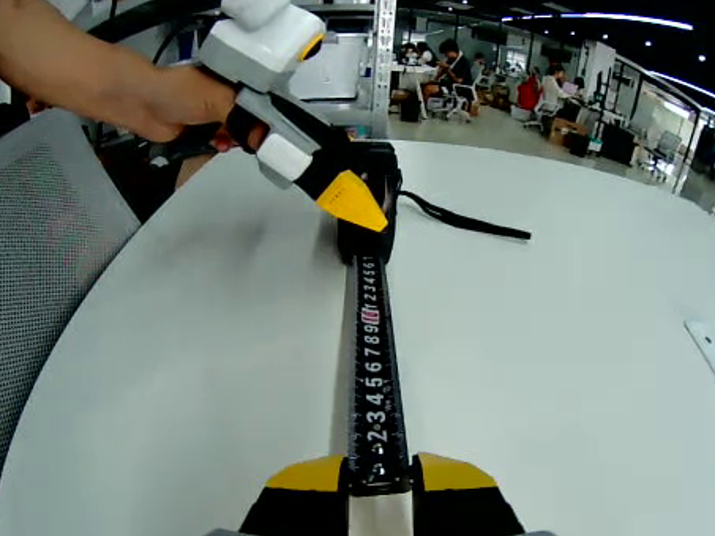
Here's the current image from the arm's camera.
depth reading for the blade near (374, 352):
0.16 m
pixel (217, 478) range from camera:
0.13 m
distance pixel (480, 27) to the blade near (374, 352):
6.54 m
distance camera to pixel (401, 95):
3.70 m
nearer the camera, pixel (524, 52) or pixel (359, 366):
pixel (359, 366)
pixel (480, 27) z distance from camera:
4.53 m
pixel (428, 49) camera depth:
3.76 m
pixel (423, 60) distance from viewpoint:
3.72 m
